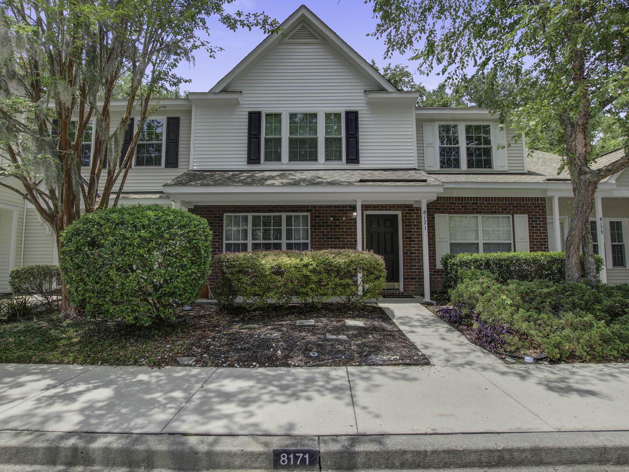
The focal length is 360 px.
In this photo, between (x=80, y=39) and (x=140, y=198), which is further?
(x=140, y=198)

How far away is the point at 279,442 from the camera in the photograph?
2.72 meters

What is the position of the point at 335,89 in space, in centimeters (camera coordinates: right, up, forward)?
(59, 426, 1036)

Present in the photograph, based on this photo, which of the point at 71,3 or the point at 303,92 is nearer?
the point at 71,3

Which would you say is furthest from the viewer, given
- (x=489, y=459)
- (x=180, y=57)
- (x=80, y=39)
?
(x=180, y=57)

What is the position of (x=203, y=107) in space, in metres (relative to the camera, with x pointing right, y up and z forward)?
(-3.21, 3.72, 10.22)

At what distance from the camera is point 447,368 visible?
173 inches

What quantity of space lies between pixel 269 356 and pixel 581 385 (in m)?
3.53

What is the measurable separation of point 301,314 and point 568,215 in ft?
22.4

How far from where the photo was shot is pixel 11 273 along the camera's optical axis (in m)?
9.00

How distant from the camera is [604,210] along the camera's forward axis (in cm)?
1122

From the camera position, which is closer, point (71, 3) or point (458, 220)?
point (71, 3)

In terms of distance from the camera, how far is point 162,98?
9.79m

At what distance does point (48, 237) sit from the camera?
10.4 m

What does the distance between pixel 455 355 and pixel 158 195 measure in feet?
26.8

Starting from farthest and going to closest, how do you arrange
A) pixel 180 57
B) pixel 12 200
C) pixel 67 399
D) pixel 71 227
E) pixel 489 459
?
pixel 12 200 → pixel 180 57 → pixel 71 227 → pixel 67 399 → pixel 489 459

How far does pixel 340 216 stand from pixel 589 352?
20.3 feet

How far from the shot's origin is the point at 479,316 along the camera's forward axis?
6000mm

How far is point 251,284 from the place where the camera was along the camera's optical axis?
22.9 feet

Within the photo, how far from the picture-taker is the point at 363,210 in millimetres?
9883

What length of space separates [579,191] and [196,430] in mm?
8099

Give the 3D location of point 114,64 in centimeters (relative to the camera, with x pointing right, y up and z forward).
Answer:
(-393, 336, 688)

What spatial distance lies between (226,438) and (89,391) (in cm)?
183
